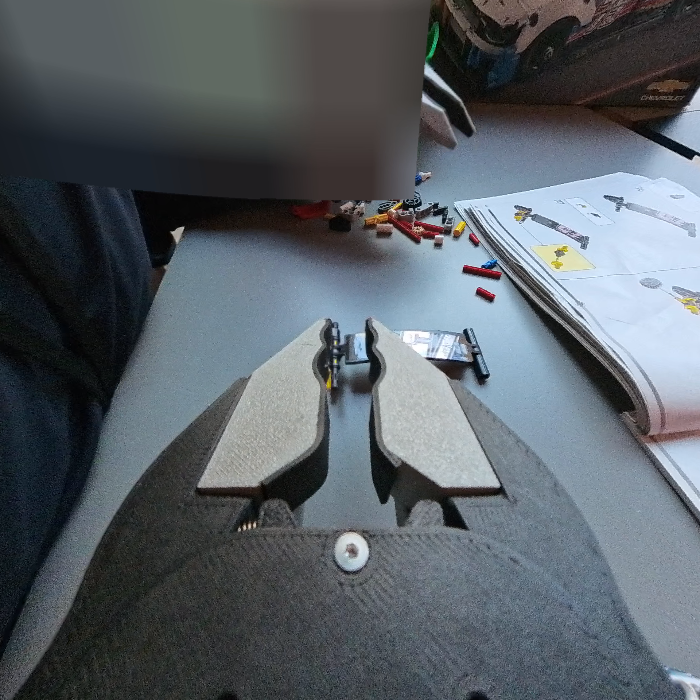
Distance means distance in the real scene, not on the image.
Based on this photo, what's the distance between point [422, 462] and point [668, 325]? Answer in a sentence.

Going straight from point [422, 462] to point [668, 325] covers 21.3 cm.

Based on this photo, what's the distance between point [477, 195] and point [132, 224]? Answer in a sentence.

Going straight from point [477, 195] to point [132, 224] covers 33.8 cm.

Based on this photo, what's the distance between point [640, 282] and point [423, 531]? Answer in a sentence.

Going straight from point [640, 282] to point [423, 531] covers 26.1 cm.

